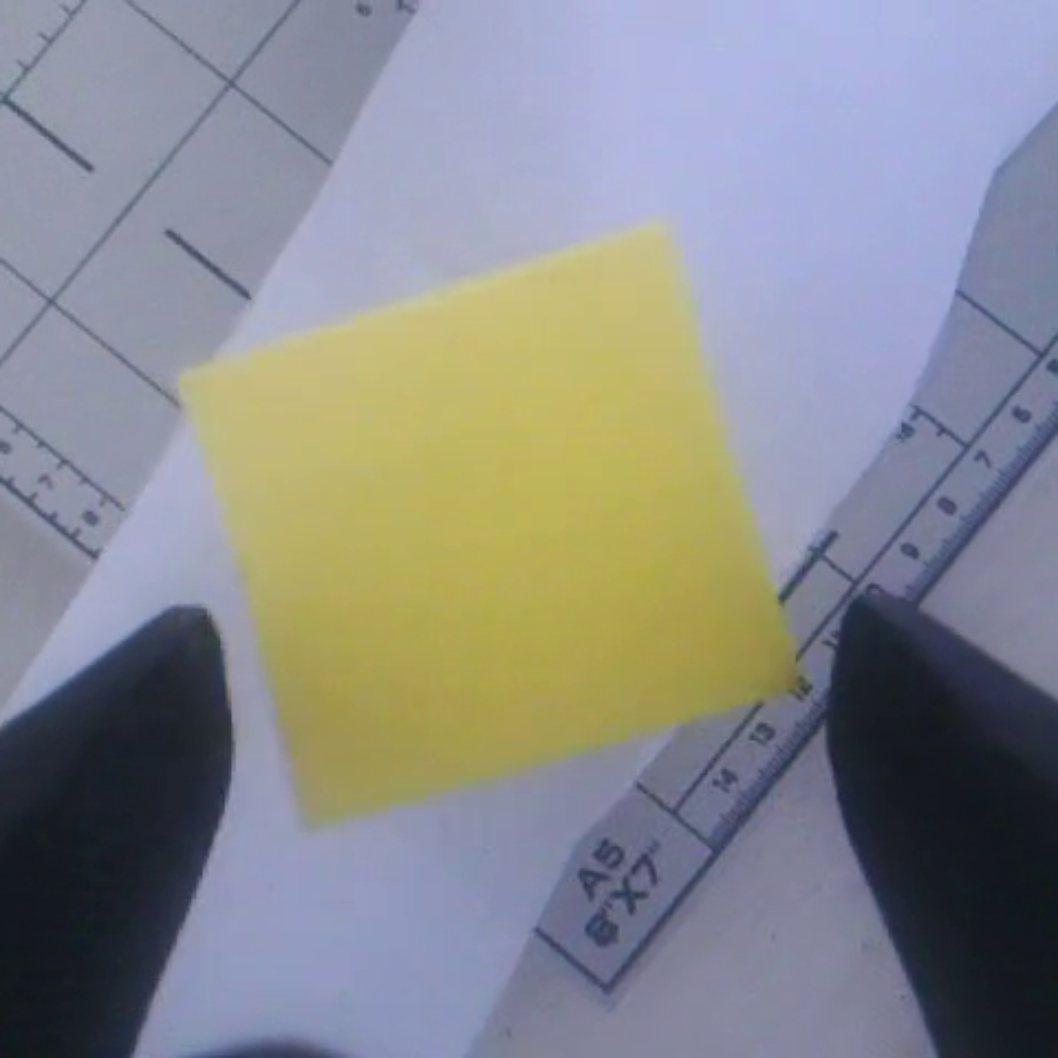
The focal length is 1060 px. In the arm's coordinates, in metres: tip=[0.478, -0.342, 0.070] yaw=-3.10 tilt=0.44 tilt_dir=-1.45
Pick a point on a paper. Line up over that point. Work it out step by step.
Paper: at (490, 519)
Where the gripper would land: (513, 725)
Error right in the picture: about -0.003 m
Error up in the picture: about 0.024 m
Picture right, in the arm's axes = (cos(yaw), sin(yaw)) = (cos(-3.10), sin(-3.10)) = (-0.999, -0.042)
Picture up, in the arm's axes = (-sin(yaw), cos(yaw)) = (0.042, -0.999)
Move = error right * picture right + error up * picture up = -0.003 * (-0.999, -0.042) + 0.024 * (0.042, -0.999) = (0.004, -0.024) m
Goal = tip + move = (0.478, -0.342) + (0.004, -0.024) = (0.482, -0.366) m
Distance to move = sqrt(0.004^2 + (-0.024)^2) = 0.024 m
Lined up before the move (within 0.02 m)? 0.024 >= 0.02, so no
